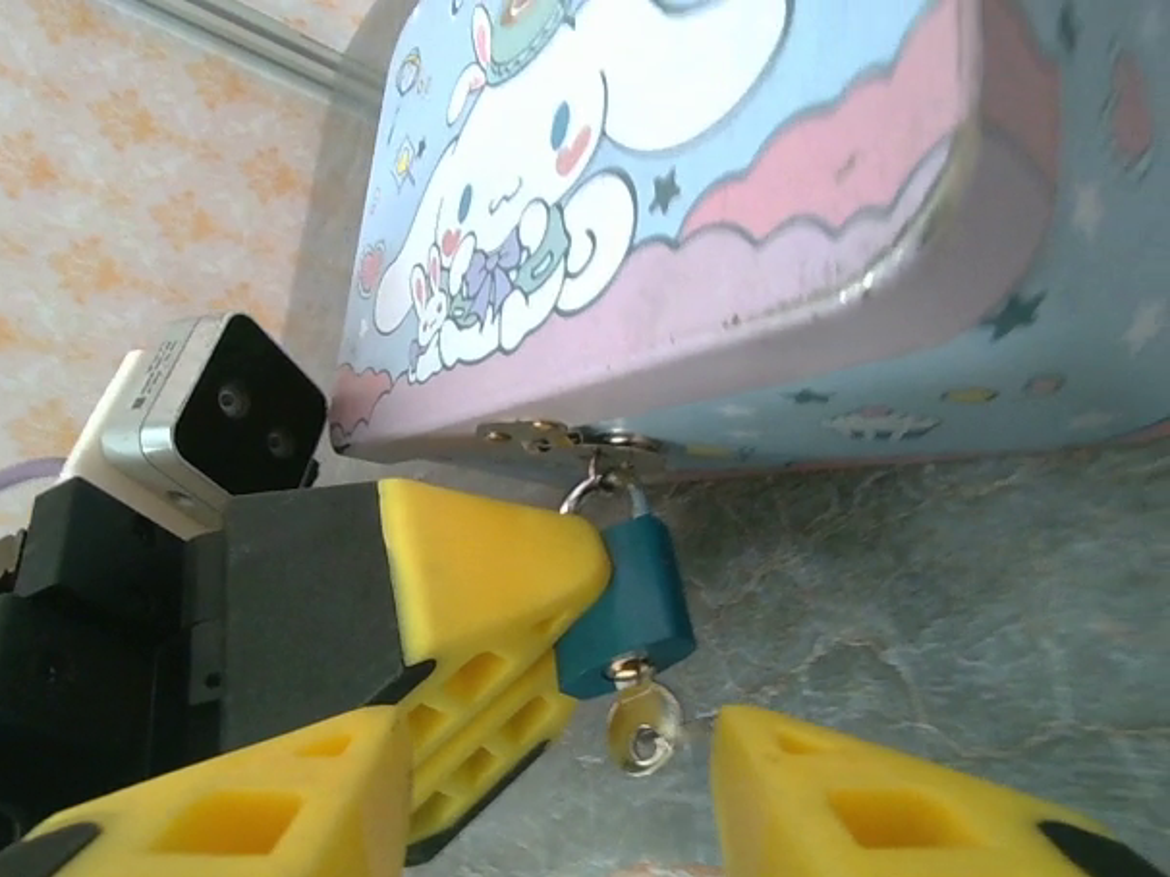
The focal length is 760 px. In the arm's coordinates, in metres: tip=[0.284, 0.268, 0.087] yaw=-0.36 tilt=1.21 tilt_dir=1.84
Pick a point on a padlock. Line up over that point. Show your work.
Padlock: at (640, 617)
Going straight down, the gripper lands at: (916, 750)
Gap right in the picture ~ -0.011 m
Gap up in the picture ~ 0.019 m
Picture right, in the arm's axes = (cos(yaw), sin(yaw)) = (cos(-0.36), sin(-0.36)) = (0.936, -0.352)
Picture up, in the arm's axes = (-sin(yaw), cos(yaw)) = (0.352, 0.936)
Move = gap right * picture right + gap up * picture up = -0.011 * (0.936, -0.352) + 0.019 * (0.352, 0.936) = (-0.004, 0.022) m
New position = tip + move = (0.284, 0.268) + (-0.004, 0.022) = (0.280, 0.290) m
Length of the move = sqrt((-0.004)**2 + 0.022**2) = 0.022 m
Lined up before moving (within 0.02 m)? 0.022 >= 0.02, so no
